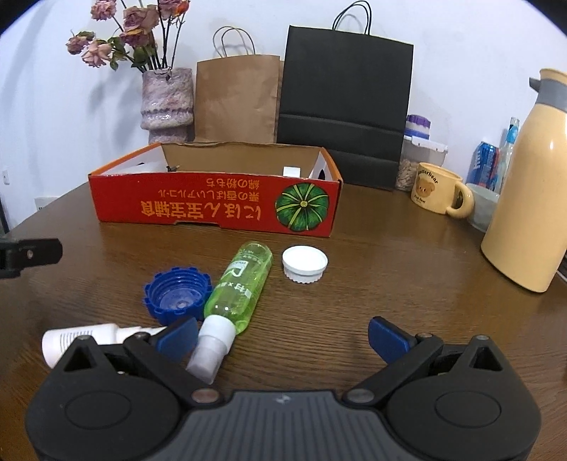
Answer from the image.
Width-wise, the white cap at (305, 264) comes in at 4 centimeters.
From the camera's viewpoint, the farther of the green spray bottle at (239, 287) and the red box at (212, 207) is the red box.
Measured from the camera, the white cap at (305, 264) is 24 centimeters away.
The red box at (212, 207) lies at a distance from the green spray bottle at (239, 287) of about 15 centimeters.
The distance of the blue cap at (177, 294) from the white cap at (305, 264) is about 11 centimeters.
